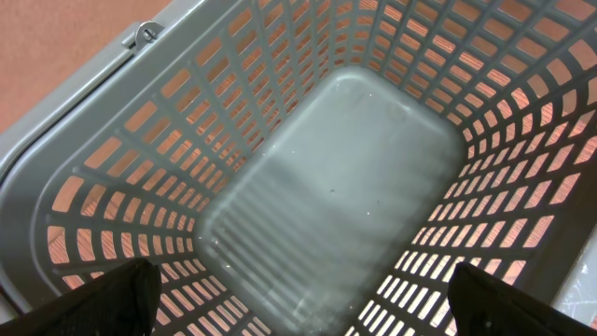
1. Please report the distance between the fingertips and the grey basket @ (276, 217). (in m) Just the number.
0.262
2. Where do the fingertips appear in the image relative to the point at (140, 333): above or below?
above
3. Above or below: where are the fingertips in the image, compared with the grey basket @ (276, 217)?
below
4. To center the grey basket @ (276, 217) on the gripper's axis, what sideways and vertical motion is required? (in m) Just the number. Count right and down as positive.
[-0.028, 0.136]
